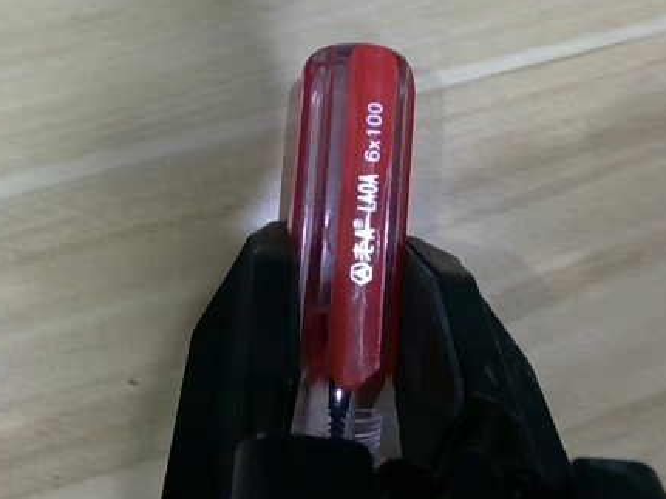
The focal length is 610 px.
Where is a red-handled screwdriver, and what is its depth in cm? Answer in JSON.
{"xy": [349, 234], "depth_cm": 10.7}
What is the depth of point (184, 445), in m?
0.073
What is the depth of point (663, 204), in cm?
13.3
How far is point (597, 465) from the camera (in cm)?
6.7
